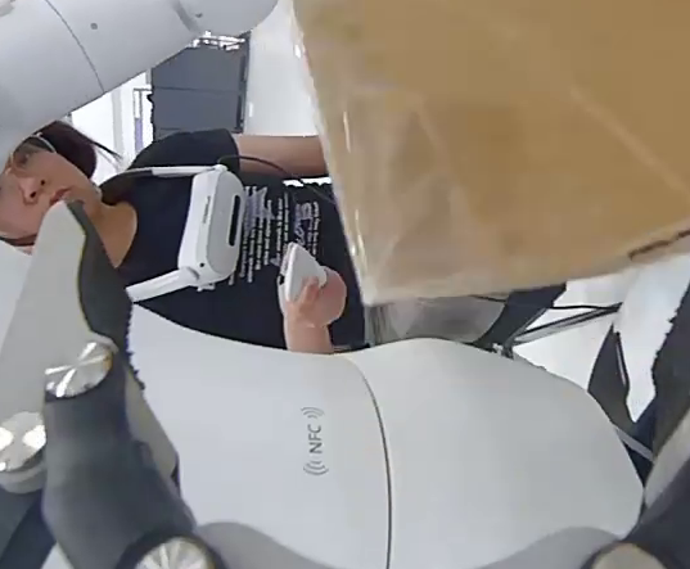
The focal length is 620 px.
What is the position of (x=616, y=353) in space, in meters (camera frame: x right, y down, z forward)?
(0.350, 0.095, 0.796)

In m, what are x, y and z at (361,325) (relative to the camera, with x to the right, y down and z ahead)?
(0.017, 0.057, 0.906)

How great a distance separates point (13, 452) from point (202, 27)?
0.481 m

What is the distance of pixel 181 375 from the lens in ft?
1.139

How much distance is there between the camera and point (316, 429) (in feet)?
1.132

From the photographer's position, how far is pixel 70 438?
0.264 feet

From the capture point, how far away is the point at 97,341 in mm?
94

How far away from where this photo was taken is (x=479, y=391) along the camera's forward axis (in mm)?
387

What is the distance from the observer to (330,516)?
0.319 meters

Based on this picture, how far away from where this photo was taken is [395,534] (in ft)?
1.061

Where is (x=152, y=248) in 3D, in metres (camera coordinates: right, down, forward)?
(-0.265, -0.051, 0.866)

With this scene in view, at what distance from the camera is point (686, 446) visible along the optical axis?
78mm

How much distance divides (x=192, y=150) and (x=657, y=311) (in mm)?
698

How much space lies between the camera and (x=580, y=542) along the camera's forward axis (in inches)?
2.55
